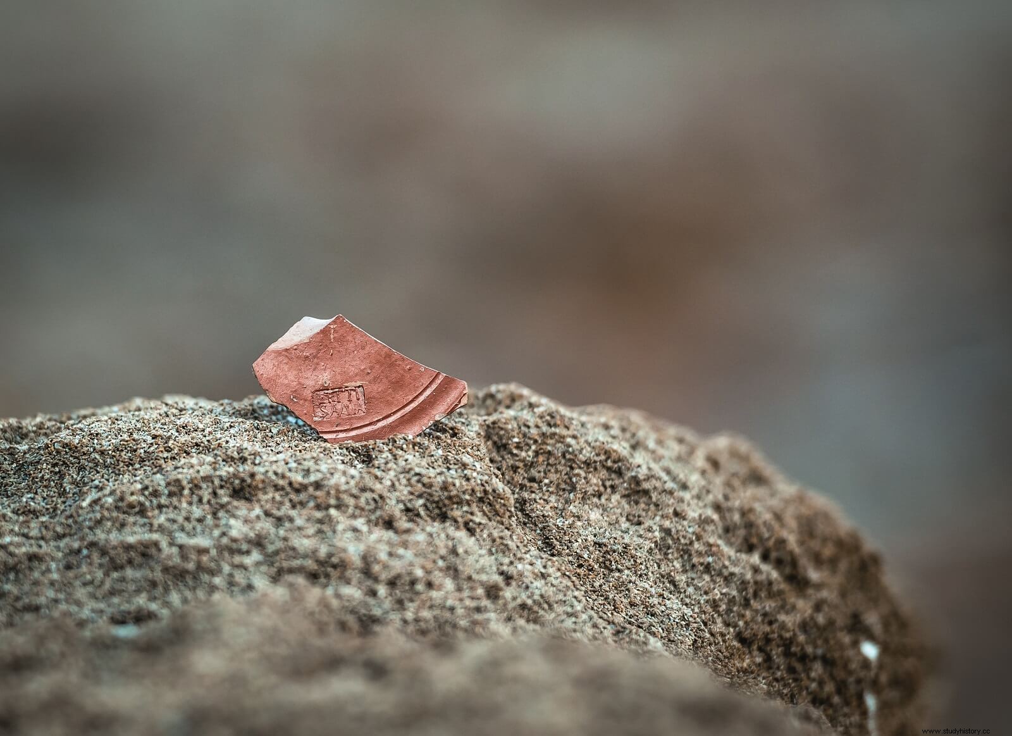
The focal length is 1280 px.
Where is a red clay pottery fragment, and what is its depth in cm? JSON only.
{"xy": [354, 381], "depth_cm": 32.2}
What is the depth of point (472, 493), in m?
0.298
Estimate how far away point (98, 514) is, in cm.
28.0
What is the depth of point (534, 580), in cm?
28.4
